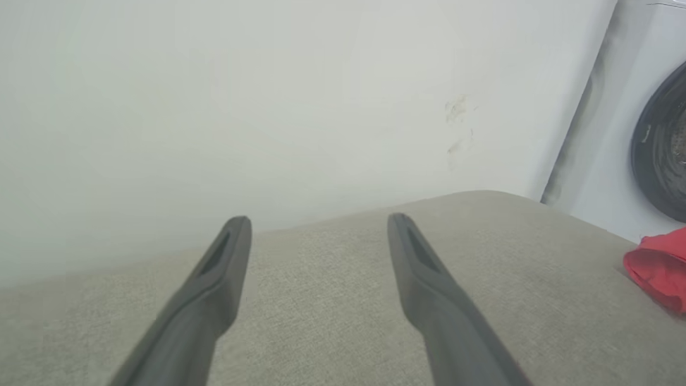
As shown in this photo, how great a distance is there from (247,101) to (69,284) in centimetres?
31.3

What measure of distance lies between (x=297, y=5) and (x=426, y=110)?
332mm

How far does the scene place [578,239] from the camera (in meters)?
0.454

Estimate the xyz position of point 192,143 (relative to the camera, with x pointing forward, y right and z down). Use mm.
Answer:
(474, -209, -69)

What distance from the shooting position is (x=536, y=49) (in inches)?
31.93

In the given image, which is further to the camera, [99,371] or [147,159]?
[147,159]

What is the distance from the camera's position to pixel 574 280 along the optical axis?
1.174ft

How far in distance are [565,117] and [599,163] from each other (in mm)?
160

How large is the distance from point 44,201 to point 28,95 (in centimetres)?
12.7

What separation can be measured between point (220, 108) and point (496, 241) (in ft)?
1.315

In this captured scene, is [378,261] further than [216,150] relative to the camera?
No

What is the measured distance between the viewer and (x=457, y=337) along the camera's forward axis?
0.215 feet

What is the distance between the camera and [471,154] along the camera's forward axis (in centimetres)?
83.4

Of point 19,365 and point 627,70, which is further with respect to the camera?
point 627,70

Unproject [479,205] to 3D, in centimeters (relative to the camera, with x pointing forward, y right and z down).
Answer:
(51.9, 20.3, 1.8)

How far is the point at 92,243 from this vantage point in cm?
45.0

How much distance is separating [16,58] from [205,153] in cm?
22.3

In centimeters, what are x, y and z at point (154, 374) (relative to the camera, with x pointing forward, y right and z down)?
(5.8, -3.3, 3.2)

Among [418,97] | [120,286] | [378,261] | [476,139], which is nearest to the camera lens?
[120,286]

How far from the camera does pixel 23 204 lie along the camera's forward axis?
0.392m

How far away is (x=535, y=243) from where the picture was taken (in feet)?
1.391

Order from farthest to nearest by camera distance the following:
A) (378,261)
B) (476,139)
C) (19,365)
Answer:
1. (476,139)
2. (378,261)
3. (19,365)

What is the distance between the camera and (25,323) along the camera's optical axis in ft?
0.785
